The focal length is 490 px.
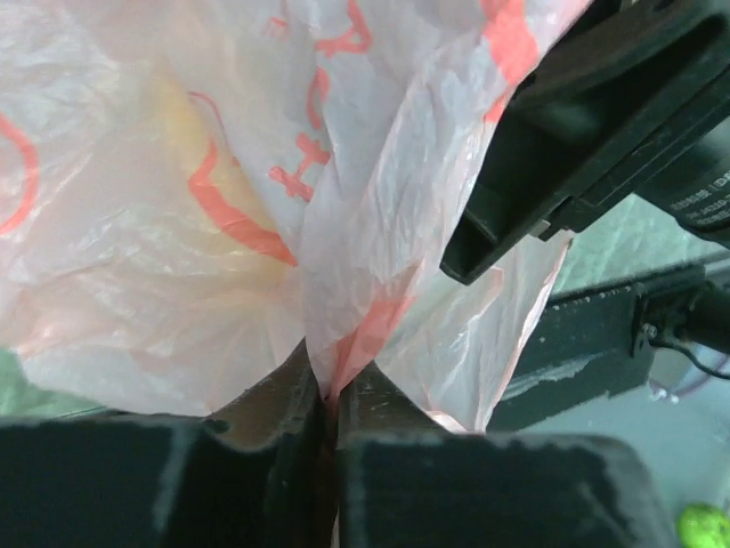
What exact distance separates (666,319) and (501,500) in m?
0.55

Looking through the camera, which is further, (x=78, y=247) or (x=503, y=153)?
(x=78, y=247)

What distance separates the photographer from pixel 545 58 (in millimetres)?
117

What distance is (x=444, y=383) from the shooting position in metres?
0.20

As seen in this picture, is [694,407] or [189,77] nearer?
[189,77]

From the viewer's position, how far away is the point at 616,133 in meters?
0.11

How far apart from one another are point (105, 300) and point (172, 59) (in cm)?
10.3

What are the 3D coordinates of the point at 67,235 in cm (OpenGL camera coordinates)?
(-12.3, 1.6, -20.0)

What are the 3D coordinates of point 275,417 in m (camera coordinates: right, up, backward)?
(-0.014, -0.023, -0.079)

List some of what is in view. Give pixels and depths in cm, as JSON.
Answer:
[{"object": "plastic bag", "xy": [138, 228], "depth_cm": 20.7}]

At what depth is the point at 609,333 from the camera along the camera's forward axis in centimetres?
47.0

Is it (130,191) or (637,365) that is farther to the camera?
(637,365)

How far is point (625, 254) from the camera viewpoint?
44.8 centimetres

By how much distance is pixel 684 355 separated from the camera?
557 mm

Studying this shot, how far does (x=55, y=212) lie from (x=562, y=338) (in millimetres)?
391

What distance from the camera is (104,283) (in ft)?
0.68

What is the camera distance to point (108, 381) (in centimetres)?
20.9

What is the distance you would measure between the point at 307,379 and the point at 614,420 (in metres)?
0.53
